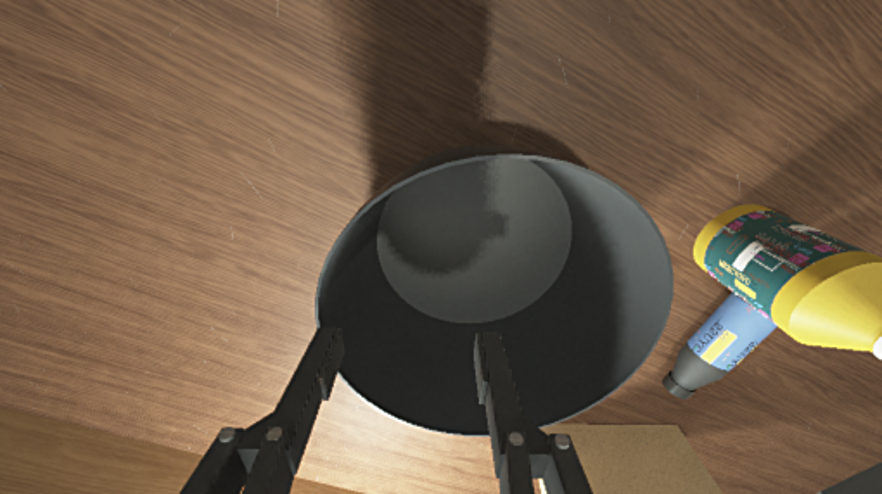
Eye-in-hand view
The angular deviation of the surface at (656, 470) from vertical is 0°.
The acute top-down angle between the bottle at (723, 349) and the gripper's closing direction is 75°.
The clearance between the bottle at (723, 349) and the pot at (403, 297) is 157 millimeters.
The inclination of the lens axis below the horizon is 63°.
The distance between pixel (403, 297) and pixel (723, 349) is 323 millimeters.
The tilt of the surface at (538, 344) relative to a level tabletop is 79°.
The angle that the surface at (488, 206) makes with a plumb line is 90°.
